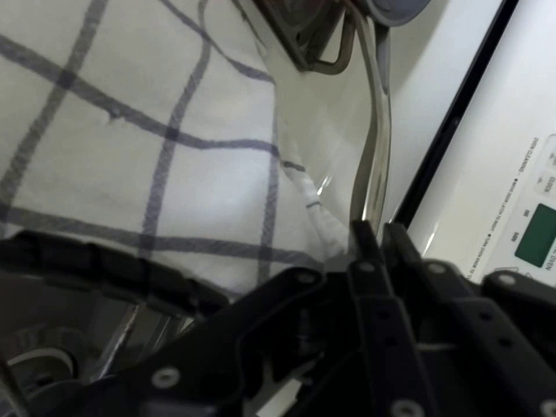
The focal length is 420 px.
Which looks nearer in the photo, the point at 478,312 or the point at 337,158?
the point at 478,312

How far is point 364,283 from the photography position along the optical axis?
0.388 feet

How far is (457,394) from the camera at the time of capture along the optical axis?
8.2cm

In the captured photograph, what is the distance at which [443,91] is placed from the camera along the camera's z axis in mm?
388

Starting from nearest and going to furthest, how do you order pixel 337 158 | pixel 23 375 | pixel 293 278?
pixel 293 278 → pixel 23 375 → pixel 337 158

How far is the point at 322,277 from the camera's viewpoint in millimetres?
125

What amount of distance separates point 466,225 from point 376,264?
0.256 m

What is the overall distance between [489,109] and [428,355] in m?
0.341

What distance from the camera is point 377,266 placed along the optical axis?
0.422 ft

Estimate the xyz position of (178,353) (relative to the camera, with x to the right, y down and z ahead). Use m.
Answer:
(-0.021, 0.031, 0.093)

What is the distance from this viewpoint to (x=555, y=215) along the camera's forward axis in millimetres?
347

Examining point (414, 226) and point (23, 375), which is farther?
point (414, 226)

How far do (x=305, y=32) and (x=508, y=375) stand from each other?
291 millimetres

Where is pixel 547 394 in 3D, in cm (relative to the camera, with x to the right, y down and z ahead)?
(4.6, 3.2, 7.0)

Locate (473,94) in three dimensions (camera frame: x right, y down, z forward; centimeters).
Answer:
(17.8, -10.4, 37.9)

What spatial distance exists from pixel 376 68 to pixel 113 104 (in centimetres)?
15.1

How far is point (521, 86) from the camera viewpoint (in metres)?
0.368

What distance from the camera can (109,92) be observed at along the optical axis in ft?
0.514

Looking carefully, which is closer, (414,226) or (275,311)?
(275,311)

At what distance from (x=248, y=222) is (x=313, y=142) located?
23.9cm

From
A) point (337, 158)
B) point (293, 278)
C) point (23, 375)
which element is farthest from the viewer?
point (337, 158)

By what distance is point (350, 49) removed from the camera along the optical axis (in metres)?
0.330

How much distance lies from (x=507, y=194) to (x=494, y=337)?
1.002ft
